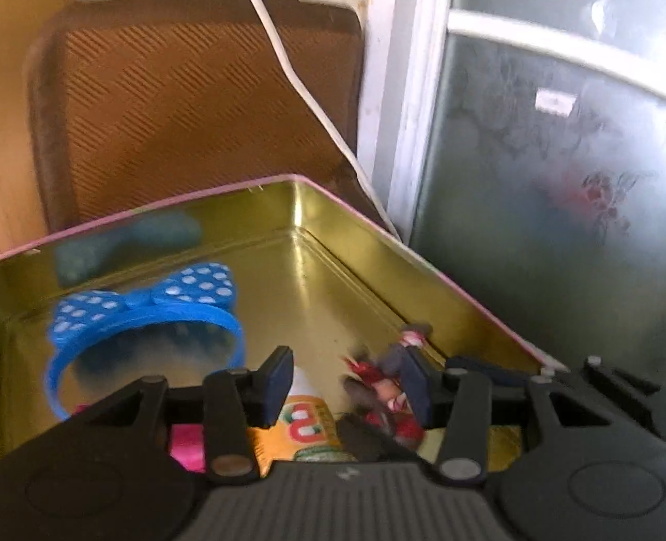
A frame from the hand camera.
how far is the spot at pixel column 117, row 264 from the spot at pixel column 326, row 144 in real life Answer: 27.7 cm.
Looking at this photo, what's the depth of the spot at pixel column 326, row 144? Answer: 44.8 cm.
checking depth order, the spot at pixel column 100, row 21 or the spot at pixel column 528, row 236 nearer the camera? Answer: The spot at pixel column 100, row 21.
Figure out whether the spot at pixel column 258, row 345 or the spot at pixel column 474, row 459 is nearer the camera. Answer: The spot at pixel column 474, row 459.
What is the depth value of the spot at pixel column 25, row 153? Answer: 24.5 cm.
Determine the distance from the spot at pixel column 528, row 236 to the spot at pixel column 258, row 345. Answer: 28.8 cm.
